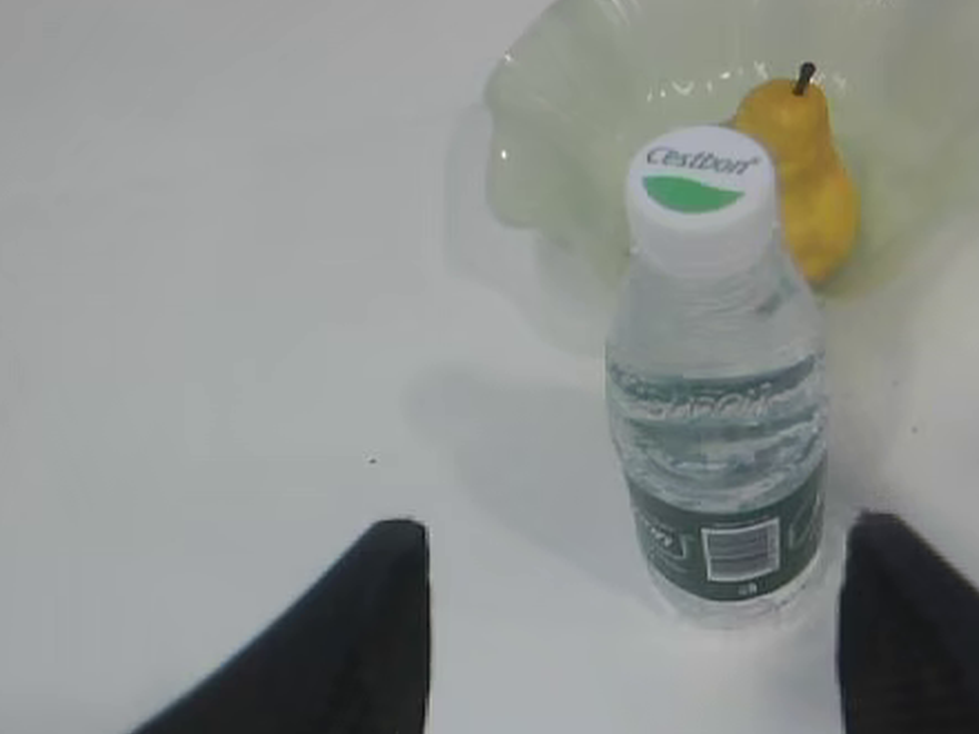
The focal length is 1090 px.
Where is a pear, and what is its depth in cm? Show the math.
Position in the image: (802, 190)
Endpoints: (767, 82), (848, 258)
Size in pixels = √((848 − 767)² + (258 − 82)²) = 194 px
Actual size ≈ 7.3 cm
Distance = focal length × actual size ÷ size in pixels = 1090 × 7.3 ÷ 194 = 41.0 cm
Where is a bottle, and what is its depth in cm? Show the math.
Position in the image: (713, 412)
Endpoints: (606, 374), (824, 374)
Size in pixels = 824 − 606 = 218 px
Actual size ≈ 5.4 cm
Distance = focal length × actual size ÷ size in pixels = 1090 × 5.4 ÷ 218 = 27.0 cm
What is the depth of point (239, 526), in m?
0.40
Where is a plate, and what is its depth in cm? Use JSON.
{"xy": [570, 74], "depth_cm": 47.3}
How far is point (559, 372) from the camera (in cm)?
42.4
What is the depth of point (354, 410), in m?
0.42
